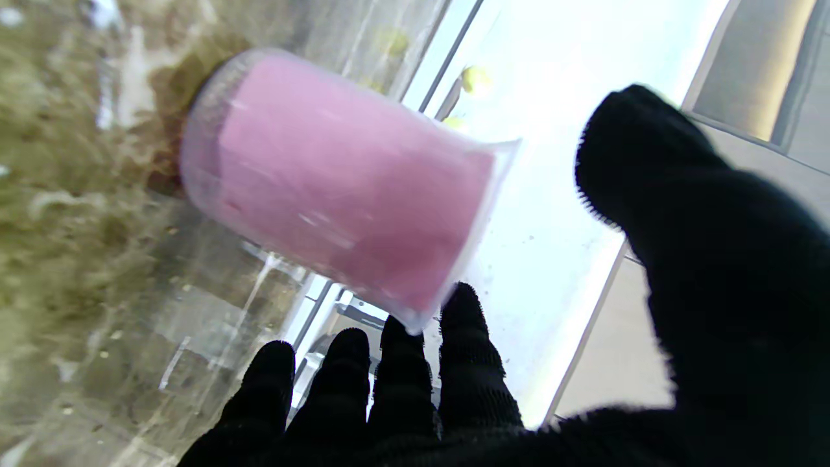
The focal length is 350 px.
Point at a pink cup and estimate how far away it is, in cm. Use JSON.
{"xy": [355, 187], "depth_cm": 8.6}
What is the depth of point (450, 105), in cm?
49.5
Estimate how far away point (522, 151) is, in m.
0.505
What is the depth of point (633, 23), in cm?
50.1
